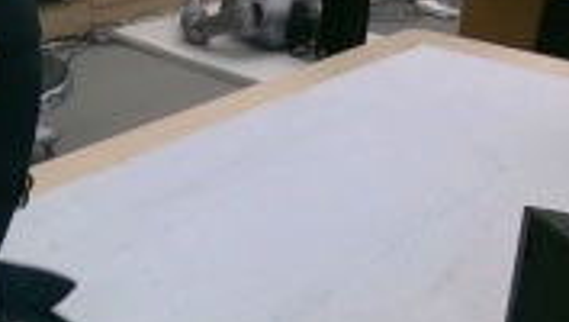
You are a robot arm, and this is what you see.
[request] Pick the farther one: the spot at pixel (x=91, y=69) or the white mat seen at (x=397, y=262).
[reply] The spot at pixel (x=91, y=69) is the more distant one.
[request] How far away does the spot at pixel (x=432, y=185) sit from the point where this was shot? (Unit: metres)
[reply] Around 0.500 metres.
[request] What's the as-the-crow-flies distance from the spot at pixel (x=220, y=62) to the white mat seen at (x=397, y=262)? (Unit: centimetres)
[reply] ~221.8 centimetres
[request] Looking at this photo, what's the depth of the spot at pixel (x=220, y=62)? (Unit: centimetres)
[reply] It's about 257.1 centimetres away.
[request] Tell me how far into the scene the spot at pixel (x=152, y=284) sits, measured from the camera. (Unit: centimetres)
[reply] Around 38.0 centimetres.
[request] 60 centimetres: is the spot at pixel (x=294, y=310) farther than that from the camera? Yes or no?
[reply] No.
